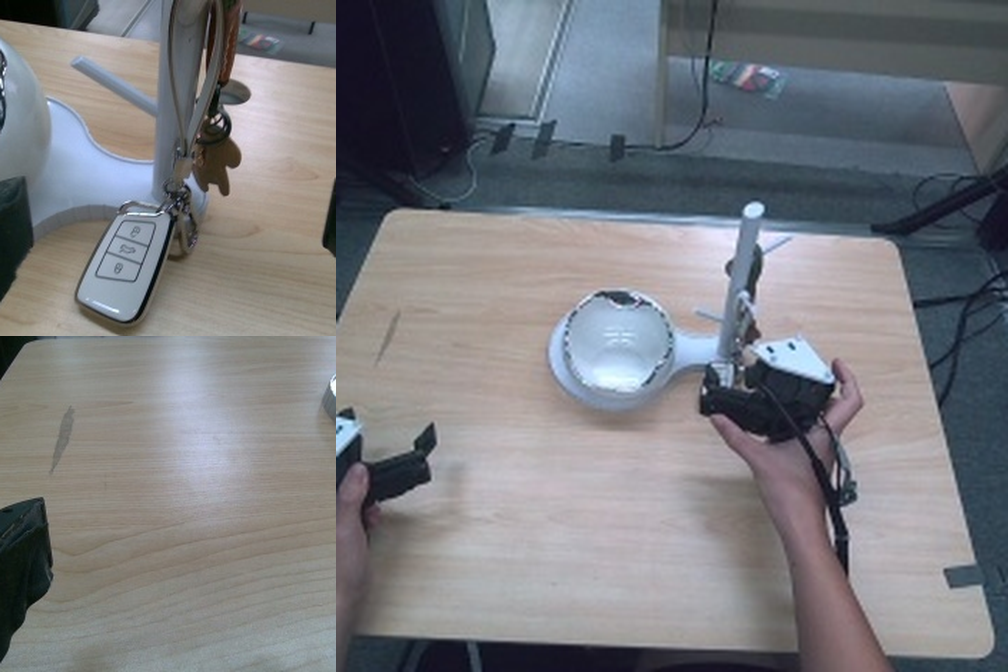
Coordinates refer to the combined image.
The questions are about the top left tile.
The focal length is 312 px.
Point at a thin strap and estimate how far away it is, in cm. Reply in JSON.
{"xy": [206, 96], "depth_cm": 14.5}
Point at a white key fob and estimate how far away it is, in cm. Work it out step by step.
Location: (126, 264)
Opposite edges: (104, 315), (149, 214)
Size in the image = √((149 − 104)² + (315 − 214)²) = 111 px
Physical size ≈ 5.9 cm
Depth = focal length × physical size / size in the image = 312 × 5.9 / 111 = 16.6 cm
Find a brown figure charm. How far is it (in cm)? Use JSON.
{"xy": [217, 162], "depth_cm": 17.7}
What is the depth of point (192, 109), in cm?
15.6
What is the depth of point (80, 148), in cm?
24.3
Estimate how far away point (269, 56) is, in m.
1.723
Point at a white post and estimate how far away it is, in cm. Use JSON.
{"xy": [169, 108], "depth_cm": 15.6}
